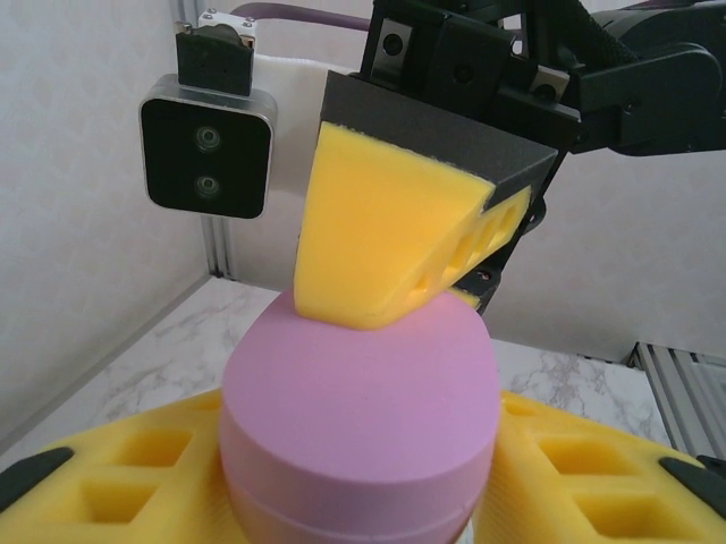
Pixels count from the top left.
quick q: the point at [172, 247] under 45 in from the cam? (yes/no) Yes
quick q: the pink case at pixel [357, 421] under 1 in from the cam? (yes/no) No
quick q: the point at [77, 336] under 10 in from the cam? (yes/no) No
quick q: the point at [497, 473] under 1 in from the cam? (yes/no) No
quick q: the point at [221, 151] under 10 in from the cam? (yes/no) Yes
